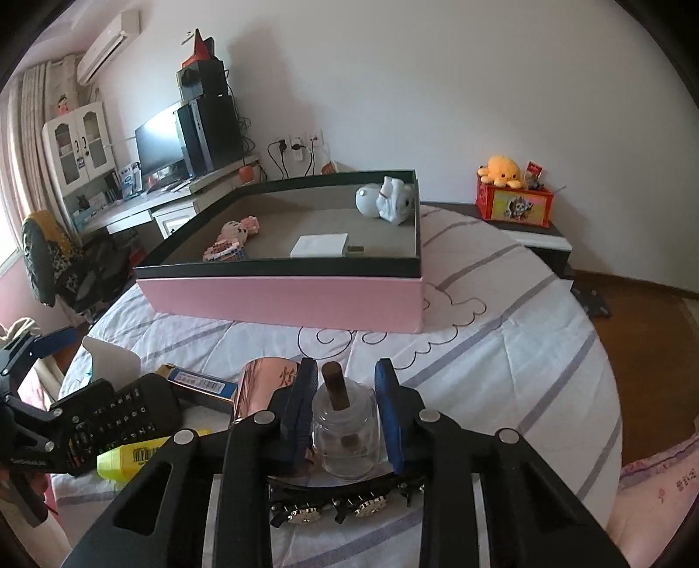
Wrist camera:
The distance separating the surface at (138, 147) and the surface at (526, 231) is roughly 85.8 in.
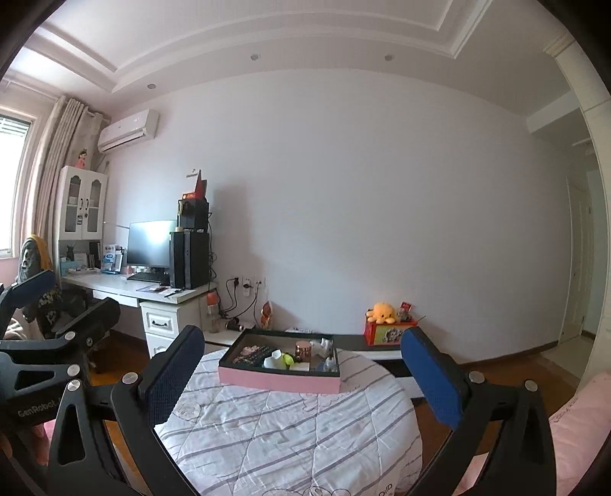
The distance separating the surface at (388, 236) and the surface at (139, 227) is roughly 75.4 in.
